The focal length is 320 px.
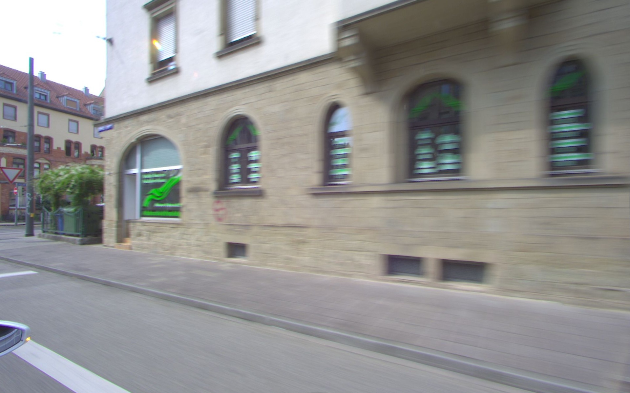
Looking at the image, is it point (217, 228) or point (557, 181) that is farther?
point (217, 228)

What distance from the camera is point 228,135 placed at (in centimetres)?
895

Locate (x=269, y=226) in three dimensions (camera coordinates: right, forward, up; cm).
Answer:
(-110, 772, -55)

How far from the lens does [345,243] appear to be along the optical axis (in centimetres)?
665

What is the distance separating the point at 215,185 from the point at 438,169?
21.7 ft

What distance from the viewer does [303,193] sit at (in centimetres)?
725

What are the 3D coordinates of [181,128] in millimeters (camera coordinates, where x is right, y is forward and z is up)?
(-3990, 9627, 2132)

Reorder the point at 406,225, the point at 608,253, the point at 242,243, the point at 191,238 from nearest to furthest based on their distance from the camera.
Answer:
the point at 608,253
the point at 406,225
the point at 242,243
the point at 191,238

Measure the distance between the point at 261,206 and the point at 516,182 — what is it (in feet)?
17.5

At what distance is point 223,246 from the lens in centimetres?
853

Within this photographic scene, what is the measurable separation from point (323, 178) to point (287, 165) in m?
0.97

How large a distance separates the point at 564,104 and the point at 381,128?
9.47 feet

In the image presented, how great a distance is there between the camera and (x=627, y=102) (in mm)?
4439

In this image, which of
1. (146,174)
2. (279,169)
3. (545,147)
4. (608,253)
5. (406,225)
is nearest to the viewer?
(608,253)

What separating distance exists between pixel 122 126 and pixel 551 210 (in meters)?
12.6

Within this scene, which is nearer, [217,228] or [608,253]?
[608,253]

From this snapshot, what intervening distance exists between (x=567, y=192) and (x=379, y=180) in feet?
9.61

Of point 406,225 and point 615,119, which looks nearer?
point 615,119

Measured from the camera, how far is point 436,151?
9.93 metres

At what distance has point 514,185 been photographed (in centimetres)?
506

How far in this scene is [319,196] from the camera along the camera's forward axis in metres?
7.02

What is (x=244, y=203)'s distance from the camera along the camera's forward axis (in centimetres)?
821

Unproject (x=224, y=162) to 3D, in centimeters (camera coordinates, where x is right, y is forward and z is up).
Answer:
(-252, 892, 106)
